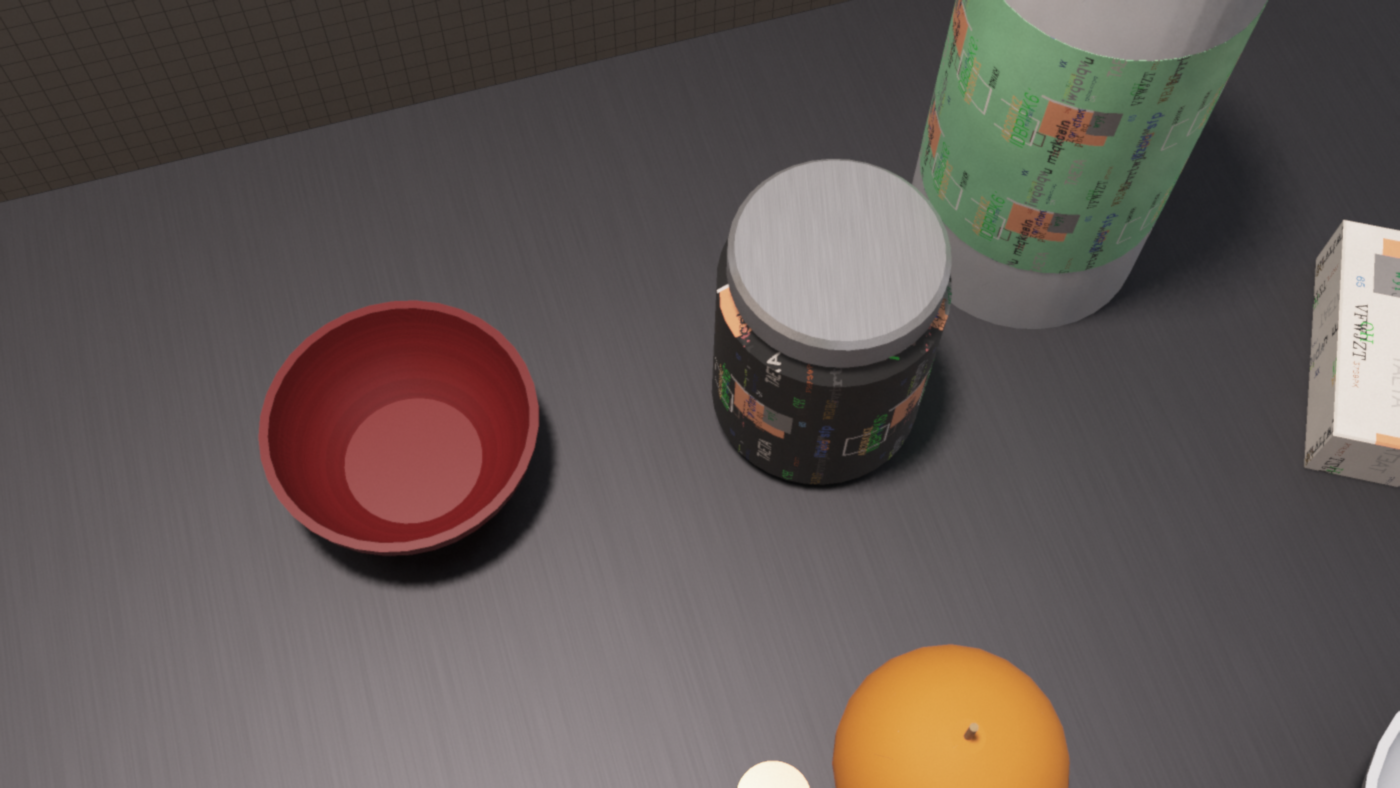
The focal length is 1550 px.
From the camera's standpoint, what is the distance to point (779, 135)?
1.998 feet

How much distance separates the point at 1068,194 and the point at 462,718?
25.8 cm

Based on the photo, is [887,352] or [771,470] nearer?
[887,352]

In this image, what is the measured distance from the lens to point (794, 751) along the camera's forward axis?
50.0 centimetres

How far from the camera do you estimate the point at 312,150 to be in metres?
0.60

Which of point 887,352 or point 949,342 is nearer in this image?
point 887,352

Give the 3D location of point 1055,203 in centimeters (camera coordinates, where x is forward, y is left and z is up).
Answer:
(49.9, -11.5, 6.1)

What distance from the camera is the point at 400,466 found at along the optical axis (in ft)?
1.77

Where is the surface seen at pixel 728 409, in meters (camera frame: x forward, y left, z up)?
(0.524, -0.010, -0.005)

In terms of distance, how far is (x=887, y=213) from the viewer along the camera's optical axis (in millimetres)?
473

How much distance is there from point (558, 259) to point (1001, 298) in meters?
0.17

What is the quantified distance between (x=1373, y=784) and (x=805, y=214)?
23.7cm

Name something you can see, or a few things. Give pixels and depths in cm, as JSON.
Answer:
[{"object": "jar", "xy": [828, 319], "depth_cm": 45.6}]

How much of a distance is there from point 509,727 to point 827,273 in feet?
0.59

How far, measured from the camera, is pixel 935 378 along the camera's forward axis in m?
0.56

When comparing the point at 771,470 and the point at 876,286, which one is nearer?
the point at 876,286

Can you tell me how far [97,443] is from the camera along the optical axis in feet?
1.79

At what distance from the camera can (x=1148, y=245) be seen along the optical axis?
588 millimetres
